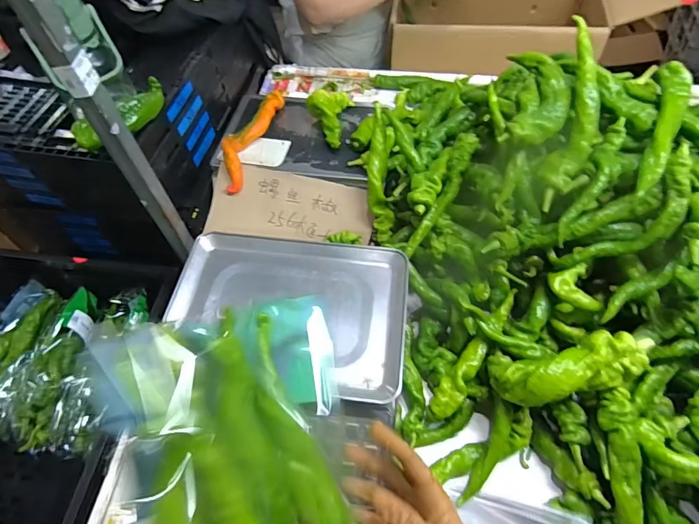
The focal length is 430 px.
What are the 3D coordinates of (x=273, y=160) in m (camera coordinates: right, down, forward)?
(-0.146, -0.194, 0.805)

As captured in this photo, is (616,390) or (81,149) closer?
(616,390)

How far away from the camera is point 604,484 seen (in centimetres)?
54.0

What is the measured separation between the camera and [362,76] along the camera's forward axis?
1099 mm

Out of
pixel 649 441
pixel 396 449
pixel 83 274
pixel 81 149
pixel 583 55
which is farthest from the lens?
pixel 83 274

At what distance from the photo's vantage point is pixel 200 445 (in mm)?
221

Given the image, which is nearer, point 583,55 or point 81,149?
point 583,55

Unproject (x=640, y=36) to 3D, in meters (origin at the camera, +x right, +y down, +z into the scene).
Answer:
(1.458, -1.131, 2.185)

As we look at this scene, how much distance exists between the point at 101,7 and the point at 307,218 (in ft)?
1.883

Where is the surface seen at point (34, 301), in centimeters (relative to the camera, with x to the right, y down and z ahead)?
(-66.2, 8.3, 87.2)

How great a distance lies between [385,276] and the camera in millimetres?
645

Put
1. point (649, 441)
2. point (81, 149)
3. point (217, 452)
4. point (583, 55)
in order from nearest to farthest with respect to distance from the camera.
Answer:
point (217, 452), point (649, 441), point (583, 55), point (81, 149)

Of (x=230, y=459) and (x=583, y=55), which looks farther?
(x=583, y=55)

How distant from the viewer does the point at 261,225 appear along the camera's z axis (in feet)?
2.579

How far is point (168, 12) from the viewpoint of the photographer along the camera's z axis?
818 mm

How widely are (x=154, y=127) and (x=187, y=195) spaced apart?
0.134 m

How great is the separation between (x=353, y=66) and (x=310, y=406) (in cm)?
102.2

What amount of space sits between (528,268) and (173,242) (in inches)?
23.53

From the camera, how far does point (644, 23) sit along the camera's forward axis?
2.173 meters

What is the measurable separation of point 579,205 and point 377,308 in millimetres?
295

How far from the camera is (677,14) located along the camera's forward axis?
195.3 centimetres

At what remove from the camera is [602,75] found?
64.6 centimetres

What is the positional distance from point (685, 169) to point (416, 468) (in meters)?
0.485
